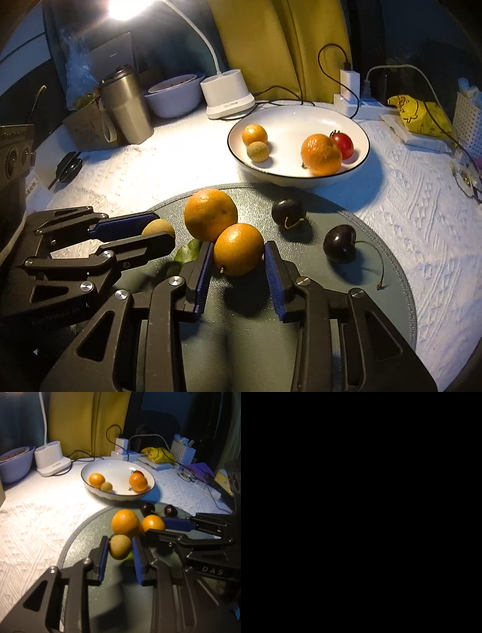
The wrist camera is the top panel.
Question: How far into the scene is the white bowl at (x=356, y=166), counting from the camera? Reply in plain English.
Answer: Roughly 0.148 m from the viewpoint.

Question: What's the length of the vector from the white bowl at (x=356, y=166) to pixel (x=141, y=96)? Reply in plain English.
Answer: I'd say 0.374 m.

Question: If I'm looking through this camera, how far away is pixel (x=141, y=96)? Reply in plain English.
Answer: About 0.290 m.

